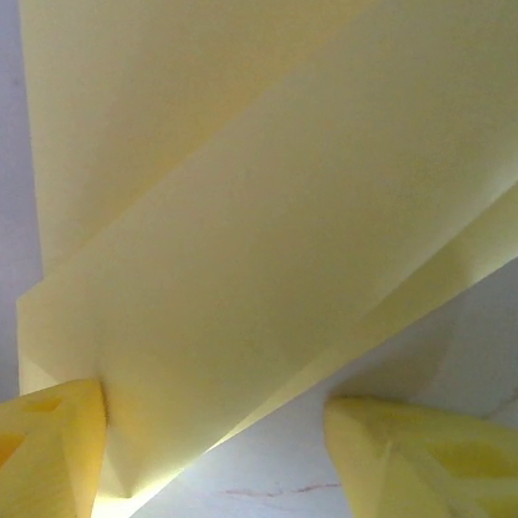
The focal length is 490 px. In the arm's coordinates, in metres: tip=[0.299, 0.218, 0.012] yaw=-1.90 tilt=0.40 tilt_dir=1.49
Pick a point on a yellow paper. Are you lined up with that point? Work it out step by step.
Yellow paper: pixel (156, 30)
Spot straight below the gripper: (228, 404)
Error right in the picture ≈ -0.011 m
Error up in the picture ≈ 0.066 m
Picture right, in the arm's axes = (cos(yaw), sin(yaw)) = (cos(-1.90), sin(-1.90)) = (-0.323, -0.946)
Picture up, in the arm's axes = (-sin(yaw), cos(yaw)) = (0.946, -0.323)
Move = error right · picture right + error up · picture up = -0.011 · (-0.323, -0.946) + 0.066 · (0.946, -0.323) = (0.066, -0.011) m
Target = tip + move = (0.299, 0.218) + (0.066, -0.011) = (0.365, 0.207) m
Distance to move = √(0.066² + (-0.011)²) = 0.067 m
Lined up (within 0.02 m)? 0.067 ≥ 0.02, so no
